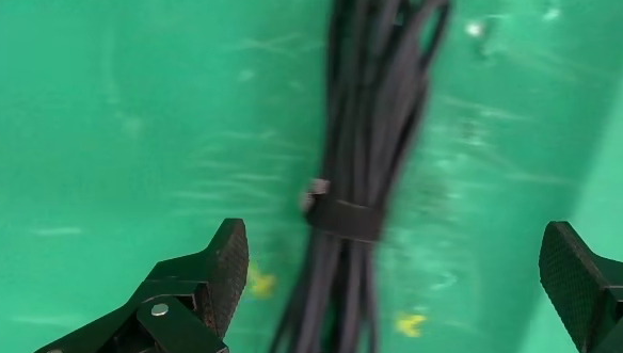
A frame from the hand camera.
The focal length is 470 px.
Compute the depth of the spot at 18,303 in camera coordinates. ~21.3 cm
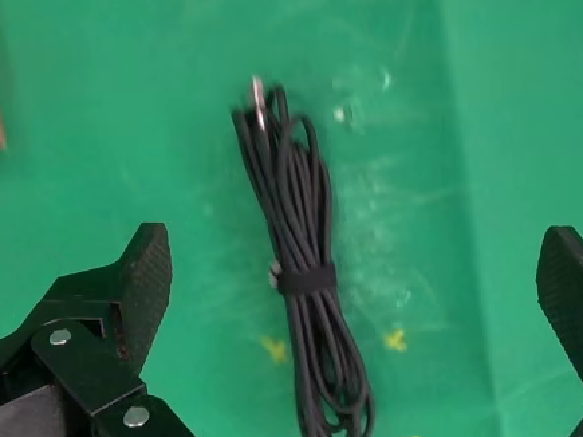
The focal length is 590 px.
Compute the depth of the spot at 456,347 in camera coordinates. ~28.9 cm
